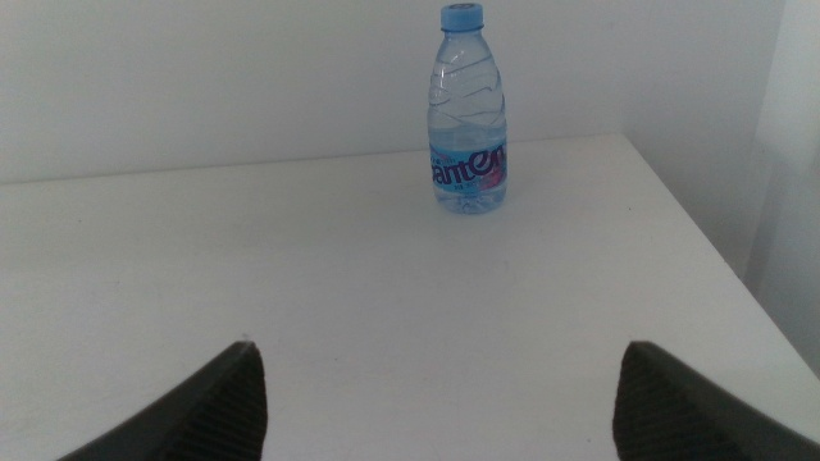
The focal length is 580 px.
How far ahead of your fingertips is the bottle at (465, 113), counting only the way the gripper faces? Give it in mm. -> 354 mm along the approach axis.
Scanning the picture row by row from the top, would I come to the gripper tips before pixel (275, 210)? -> No.
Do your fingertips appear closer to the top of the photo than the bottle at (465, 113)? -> No.
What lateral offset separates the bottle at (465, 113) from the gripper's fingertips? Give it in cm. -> Best guess: 3.5 cm right.
